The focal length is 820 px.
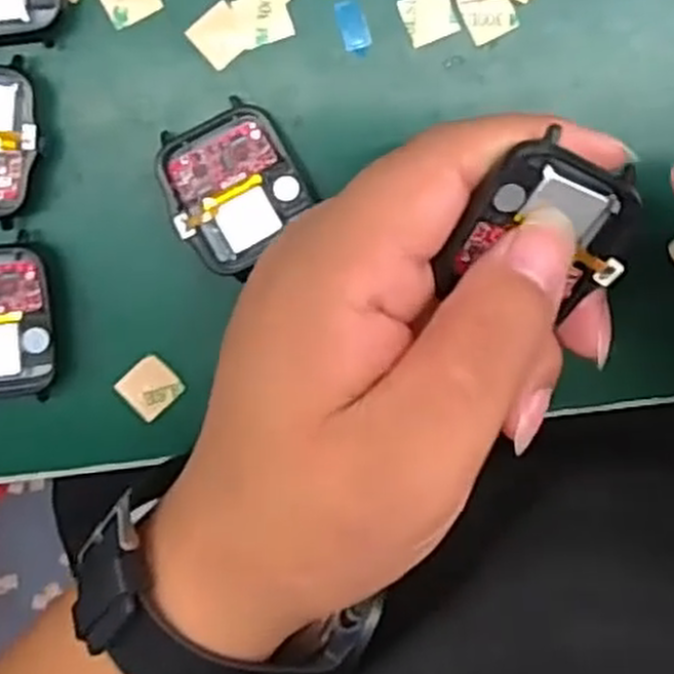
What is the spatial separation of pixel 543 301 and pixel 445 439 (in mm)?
37

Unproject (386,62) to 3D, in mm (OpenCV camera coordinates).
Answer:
(15, -83, 237)

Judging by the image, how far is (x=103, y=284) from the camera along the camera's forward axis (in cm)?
25.5

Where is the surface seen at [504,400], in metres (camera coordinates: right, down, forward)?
(0.035, 0.012, 0.175)

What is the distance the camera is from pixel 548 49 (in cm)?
23.5

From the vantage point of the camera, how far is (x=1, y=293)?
0.809ft

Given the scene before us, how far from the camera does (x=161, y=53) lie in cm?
23.6

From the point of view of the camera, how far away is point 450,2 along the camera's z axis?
0.761 ft

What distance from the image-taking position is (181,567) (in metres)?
0.214

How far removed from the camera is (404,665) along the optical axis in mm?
238

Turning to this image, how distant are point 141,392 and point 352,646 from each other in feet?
0.306

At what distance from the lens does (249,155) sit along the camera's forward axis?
23.6 centimetres

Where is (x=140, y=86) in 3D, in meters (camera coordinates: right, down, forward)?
(-0.058, -0.075, 0.238)

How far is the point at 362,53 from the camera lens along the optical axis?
0.236m
